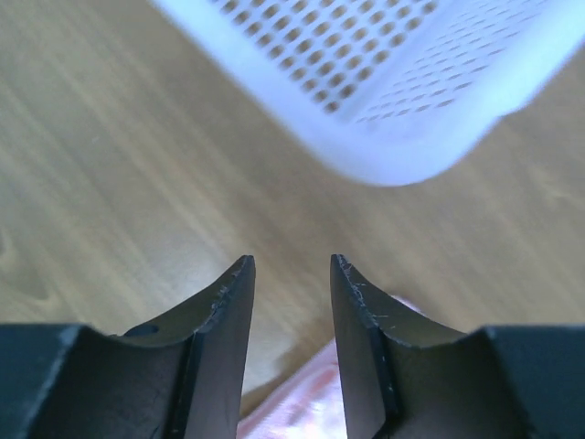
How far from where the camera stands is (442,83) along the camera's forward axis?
5.95 inches

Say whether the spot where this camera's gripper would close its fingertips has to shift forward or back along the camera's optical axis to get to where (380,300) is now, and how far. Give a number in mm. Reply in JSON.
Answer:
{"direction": "back", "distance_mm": 54}

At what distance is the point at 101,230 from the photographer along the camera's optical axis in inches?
8.23

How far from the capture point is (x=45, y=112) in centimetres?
20.6

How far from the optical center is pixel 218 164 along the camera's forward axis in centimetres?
21.8

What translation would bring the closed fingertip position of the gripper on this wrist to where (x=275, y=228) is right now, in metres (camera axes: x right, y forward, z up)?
(-0.009, 0.072, 0.010)

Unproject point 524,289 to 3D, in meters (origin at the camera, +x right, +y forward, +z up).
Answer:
(0.160, 0.241, -0.051)

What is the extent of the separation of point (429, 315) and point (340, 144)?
0.163 meters

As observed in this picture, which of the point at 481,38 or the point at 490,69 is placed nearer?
the point at 490,69

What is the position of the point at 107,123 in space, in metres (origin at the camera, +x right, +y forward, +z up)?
(-0.110, 0.211, 0.055)

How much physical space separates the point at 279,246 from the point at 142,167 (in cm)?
9.5

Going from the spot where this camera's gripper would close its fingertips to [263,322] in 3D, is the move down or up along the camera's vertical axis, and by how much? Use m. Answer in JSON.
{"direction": "down", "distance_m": 0.048}

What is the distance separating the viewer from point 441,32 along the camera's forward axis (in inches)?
8.63

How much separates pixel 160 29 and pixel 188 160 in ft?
0.263

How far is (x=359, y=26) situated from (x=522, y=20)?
107 millimetres

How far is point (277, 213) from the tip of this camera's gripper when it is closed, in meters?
0.076

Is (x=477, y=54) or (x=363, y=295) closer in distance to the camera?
(x=363, y=295)

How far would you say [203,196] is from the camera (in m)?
0.217

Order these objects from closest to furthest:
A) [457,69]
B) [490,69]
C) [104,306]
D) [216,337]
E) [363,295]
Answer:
[216,337]
[363,295]
[490,69]
[457,69]
[104,306]

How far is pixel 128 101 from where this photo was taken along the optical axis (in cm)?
21.2

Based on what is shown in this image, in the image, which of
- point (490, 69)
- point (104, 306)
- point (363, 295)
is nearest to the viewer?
point (363, 295)

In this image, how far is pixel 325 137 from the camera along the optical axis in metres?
0.118

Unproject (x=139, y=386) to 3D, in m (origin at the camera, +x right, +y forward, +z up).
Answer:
(-0.021, 0.048, -0.023)

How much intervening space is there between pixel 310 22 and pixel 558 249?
228mm

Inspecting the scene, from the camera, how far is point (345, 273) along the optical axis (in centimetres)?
11.9

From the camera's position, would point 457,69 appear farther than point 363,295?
Yes

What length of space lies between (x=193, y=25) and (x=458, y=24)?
0.167m
